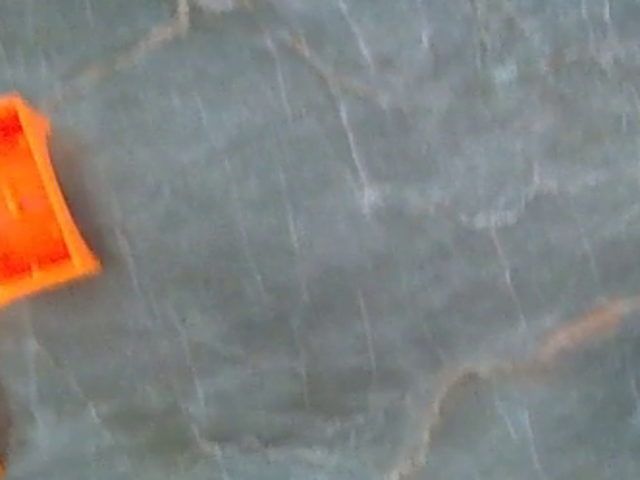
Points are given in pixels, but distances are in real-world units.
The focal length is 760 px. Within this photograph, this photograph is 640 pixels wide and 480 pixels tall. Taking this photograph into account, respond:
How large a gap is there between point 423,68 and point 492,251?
1.62 inches

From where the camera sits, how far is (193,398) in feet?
0.508

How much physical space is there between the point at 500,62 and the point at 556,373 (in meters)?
0.068

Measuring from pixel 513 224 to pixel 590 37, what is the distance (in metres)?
0.044

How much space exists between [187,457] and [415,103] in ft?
0.287

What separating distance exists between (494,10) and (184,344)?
0.096 meters

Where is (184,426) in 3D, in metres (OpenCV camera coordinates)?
(-0.028, 0.038, 0.154)

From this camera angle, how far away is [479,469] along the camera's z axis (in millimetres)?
158

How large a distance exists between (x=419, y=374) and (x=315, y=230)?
37mm

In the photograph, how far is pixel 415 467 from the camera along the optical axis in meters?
0.157

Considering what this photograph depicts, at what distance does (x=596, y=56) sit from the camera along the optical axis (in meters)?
0.166

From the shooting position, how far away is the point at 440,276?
16.0 cm

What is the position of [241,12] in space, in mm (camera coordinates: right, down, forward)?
(-16, -46, 161)

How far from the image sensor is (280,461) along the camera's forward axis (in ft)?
0.509

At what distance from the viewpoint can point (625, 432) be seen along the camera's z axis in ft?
0.526

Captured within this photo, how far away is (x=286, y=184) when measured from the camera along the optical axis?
6.27 inches

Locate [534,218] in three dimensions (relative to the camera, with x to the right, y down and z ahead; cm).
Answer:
(4.7, -0.4, 16.2)

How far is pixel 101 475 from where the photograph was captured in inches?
6.01
